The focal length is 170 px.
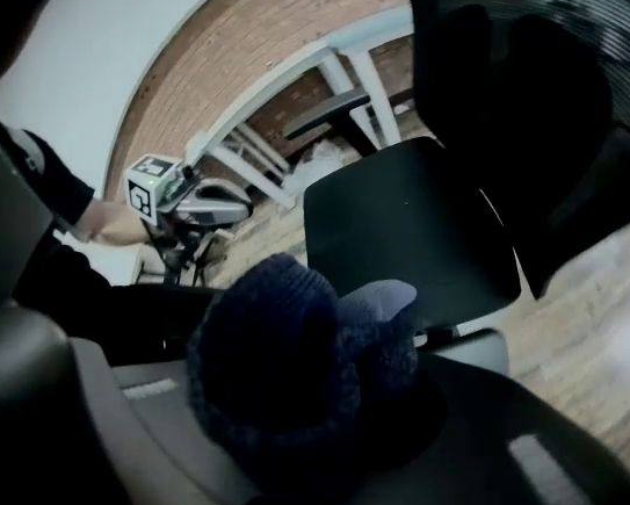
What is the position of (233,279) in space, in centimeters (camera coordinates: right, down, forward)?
(-73.5, 23.8, 153.5)

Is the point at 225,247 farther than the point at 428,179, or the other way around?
the point at 225,247

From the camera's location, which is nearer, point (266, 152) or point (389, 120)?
point (389, 120)

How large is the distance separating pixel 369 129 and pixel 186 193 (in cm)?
101.8

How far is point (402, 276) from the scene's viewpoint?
34.1cm

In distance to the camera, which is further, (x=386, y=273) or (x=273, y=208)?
(x=273, y=208)

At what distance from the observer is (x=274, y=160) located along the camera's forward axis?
152.7cm

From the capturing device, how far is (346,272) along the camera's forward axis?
42.0 centimetres

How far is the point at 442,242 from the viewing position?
311mm

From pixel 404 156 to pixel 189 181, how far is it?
0.513m

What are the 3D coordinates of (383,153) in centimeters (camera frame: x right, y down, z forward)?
(20.2, -30.3, 46.6)

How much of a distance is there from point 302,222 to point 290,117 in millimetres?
884

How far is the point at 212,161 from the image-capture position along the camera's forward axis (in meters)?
1.459

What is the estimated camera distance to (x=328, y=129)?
53.28 inches

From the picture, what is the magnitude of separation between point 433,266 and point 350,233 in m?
0.216

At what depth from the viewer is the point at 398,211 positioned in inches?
15.34

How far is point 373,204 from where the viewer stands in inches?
17.12
